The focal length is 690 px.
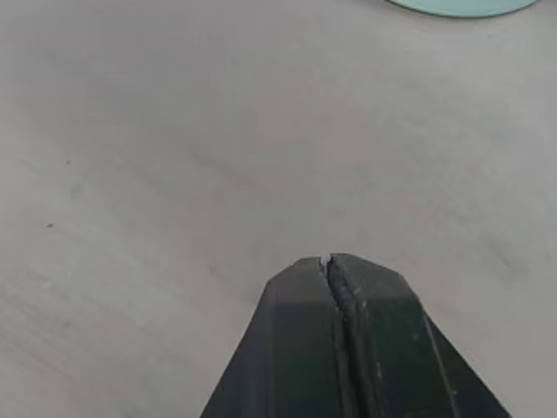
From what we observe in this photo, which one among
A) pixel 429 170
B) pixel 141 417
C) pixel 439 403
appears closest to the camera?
pixel 439 403

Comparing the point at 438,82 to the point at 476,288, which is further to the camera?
the point at 438,82

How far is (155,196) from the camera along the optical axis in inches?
6.19

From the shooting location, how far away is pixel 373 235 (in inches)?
6.01

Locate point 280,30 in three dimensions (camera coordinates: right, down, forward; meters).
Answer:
(0.000, -0.051, 0.195)

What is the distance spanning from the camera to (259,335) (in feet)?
0.23

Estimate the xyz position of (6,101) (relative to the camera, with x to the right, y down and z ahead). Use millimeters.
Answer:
(-69, -27, 176)

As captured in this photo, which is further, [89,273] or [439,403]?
[89,273]

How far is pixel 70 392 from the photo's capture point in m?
0.13

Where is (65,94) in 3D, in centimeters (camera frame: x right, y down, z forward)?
(-5.5, -2.9, 17.7)

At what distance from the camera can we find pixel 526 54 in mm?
191

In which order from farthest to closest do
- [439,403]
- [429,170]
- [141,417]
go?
[429,170] > [141,417] > [439,403]

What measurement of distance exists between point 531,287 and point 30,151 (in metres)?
0.12

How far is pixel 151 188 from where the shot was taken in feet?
0.52

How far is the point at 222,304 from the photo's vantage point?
0.461 ft

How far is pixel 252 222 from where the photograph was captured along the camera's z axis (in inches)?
6.05

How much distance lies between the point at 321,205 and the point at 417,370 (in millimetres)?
93

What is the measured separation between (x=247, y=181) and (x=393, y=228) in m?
0.04

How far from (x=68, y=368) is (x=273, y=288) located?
0.230 ft

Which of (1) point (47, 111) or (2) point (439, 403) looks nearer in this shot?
(2) point (439, 403)

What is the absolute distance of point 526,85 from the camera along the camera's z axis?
0.18 meters

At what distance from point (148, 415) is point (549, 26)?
0.513 ft

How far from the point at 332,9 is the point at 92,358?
0.12 metres
